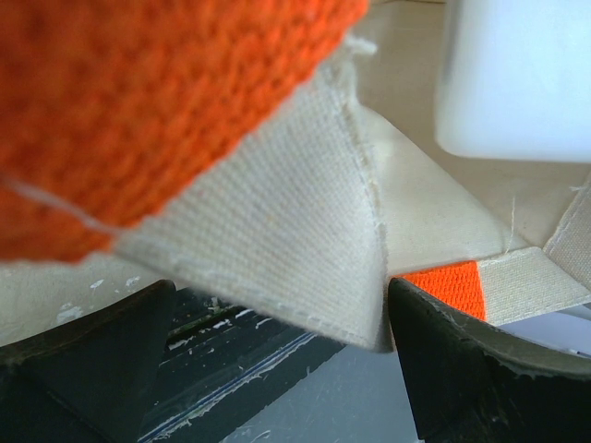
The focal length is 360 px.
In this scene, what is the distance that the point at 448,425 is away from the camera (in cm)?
9.0

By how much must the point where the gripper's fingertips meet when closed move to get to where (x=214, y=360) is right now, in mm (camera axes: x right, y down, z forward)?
(-60, 83, 136)

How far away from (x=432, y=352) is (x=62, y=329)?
0.318ft

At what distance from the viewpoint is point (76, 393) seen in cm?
8.1

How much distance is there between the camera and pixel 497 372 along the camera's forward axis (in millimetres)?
67

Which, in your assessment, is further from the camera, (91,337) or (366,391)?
(366,391)

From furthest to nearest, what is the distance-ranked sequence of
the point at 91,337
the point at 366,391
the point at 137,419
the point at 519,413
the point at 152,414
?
the point at 366,391, the point at 152,414, the point at 137,419, the point at 91,337, the point at 519,413

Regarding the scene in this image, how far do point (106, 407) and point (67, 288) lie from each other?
127 millimetres

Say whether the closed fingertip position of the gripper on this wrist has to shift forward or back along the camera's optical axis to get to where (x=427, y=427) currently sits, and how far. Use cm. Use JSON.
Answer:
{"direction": "back", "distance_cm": 4.4}

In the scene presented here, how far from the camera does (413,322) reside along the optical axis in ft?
0.380

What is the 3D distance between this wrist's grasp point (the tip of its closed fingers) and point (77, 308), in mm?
131

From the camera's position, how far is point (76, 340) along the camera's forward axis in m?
0.083

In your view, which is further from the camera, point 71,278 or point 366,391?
point 366,391

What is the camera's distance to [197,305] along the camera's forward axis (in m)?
0.266

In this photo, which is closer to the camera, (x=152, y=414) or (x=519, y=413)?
(x=519, y=413)

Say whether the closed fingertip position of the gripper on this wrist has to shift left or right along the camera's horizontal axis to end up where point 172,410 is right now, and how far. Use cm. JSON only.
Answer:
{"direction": "left", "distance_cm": 8.6}

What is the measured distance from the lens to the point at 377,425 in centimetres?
56.4

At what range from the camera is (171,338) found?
256 mm

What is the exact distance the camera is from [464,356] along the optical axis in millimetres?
81

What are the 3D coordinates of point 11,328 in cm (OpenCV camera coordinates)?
(-14.6, 5.2, 17.9)

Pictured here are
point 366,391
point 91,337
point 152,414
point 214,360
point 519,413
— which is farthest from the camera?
point 366,391

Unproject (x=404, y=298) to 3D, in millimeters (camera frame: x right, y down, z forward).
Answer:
(36, 26, 125)

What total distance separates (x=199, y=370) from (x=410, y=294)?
21.1 cm

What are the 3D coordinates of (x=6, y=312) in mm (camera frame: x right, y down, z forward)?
(-145, 44, 176)

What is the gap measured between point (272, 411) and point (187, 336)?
0.471ft

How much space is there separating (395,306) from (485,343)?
0.053 metres

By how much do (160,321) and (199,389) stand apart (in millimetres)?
175
